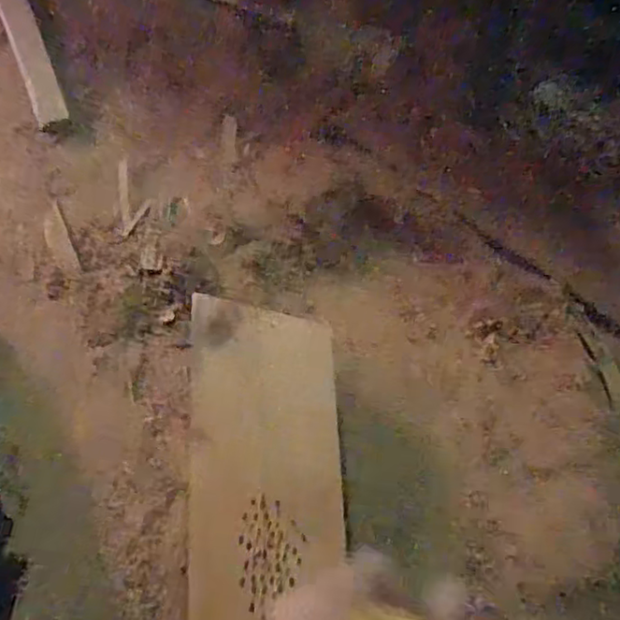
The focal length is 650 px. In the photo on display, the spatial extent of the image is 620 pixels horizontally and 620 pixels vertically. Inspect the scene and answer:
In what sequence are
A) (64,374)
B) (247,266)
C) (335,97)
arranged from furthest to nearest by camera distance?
(335,97) → (247,266) → (64,374)

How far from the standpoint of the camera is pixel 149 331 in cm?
65.5

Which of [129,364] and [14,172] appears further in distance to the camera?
[14,172]

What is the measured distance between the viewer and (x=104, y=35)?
2.718 feet

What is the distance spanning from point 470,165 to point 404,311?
181 millimetres

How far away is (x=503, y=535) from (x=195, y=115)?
58.2 centimetres

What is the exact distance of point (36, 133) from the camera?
77.0cm

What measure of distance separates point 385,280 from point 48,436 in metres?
0.380

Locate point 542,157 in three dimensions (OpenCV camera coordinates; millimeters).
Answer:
(249, -163, 691)

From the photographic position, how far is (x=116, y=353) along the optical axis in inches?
25.34

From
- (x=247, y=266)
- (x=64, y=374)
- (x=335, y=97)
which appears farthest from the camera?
(x=335, y=97)

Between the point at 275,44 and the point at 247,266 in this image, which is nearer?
the point at 247,266

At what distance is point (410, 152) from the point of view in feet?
2.409

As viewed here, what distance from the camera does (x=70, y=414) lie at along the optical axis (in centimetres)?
61.2

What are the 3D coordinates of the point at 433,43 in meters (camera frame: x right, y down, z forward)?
(0.141, -0.304, 0.735)

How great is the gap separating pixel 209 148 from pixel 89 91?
0.171m

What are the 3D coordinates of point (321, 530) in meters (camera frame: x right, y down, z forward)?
(0.009, 0.171, 0.502)

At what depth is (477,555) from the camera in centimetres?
56.5

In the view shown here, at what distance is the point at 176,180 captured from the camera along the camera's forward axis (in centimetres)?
73.7

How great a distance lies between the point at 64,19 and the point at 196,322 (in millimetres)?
513

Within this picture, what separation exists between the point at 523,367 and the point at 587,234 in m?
0.153

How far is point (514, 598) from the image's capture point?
544 millimetres
